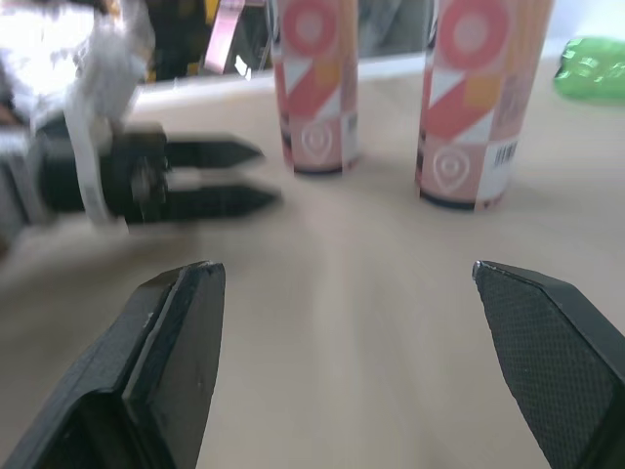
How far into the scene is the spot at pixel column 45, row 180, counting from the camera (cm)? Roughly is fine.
The spot at pixel column 45, row 180 sits 20 cm from the camera.
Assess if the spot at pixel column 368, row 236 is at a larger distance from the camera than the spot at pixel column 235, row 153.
no
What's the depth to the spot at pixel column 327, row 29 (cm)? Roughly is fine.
The image puts the spot at pixel column 327, row 29 at a depth of 26 cm.
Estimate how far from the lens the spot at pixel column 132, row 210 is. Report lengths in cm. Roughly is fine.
The spot at pixel column 132, row 210 lies at roughly 22 cm from the camera.
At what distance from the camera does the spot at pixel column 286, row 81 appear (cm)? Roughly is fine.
The camera sees the spot at pixel column 286, row 81 at a depth of 29 cm.
